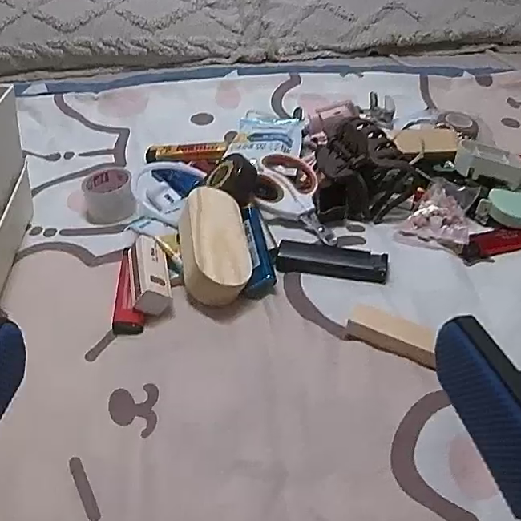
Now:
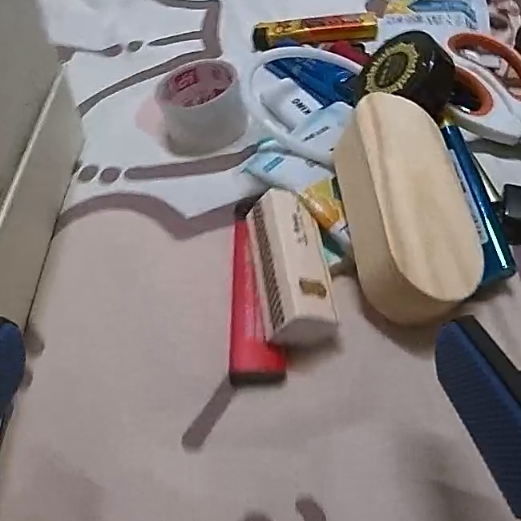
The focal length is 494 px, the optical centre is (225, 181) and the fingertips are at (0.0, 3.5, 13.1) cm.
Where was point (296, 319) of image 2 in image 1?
[146, 292]
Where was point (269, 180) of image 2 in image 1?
[141, 232]
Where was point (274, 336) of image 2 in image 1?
[135, 304]
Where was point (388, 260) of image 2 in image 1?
[195, 266]
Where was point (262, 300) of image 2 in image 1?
[132, 289]
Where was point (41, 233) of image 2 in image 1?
[6, 263]
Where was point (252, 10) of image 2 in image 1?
[149, 137]
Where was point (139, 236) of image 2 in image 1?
[66, 264]
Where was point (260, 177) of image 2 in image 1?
[136, 231]
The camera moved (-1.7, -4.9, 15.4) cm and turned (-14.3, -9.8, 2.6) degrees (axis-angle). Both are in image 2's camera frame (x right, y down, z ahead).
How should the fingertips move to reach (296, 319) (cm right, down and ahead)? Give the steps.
Match in image 1: (146, 292)
Lens distortion: small
Corrected for the turn = (146, 292) rotated by (14.3, 9.8, -2.6) degrees = (235, 168)
Parallax in y = 168 - 319 = -151 px
Pixels from centre = 168 - 181 = -13 px
Depth = (focal length * move down - pixels from centre * move ahead) / parallax = (494 * (-4.9) - (-13) * 15.4) / (-151) = (-2420.6 - (-200.2)) / (-151) = -2220.4 / (-151) = 14.7 cm
Right of the camera ≈ 2.2 cm
Down from the camera ≈ 4.3 cm
From the fingertips = (right, down, depth) - fingertips = (2.2, 4.3, 14.7) - (0.0, 3.5, 13.1) = (2.2, 0.8, 1.6) cm
Between the fingers? maybe
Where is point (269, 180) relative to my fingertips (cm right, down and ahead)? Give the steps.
Match in image 1: (141, 232)
Lens distortion: small
Corrected for the turn = (141, 232) rotated by (14.3, 9.8, -2.6) degrees = (226, 110)
Parallax in y = 110 - 180 = -70 px
Pixels from centre = 110 - 181 = -71 px
Depth = (focal length * move down - pixels from centre * move ahead) / parallax = (494 * (-4.9) - (-71) * 15.4) / (-70) = (-2420.6 - (-1093.4)) / (-70) = -1327.2 / (-70) = 19.0 cm
Right of the camera = (x - centre x) * depth / focal length = (269 - 225) * 19.0 / 494 = 1.7 cm
Down from the camera = (y - centre y) * depth / focal length = (180 - 181) * 19.0 / 494 = 0.0 cm
From the fingertips = (right, down, depth) - fingertips = (1.7, 0.0, 19.0) - (0.0, 3.5, 13.1) = (1.7, -3.5, 5.9) cm
Between the fingers? no
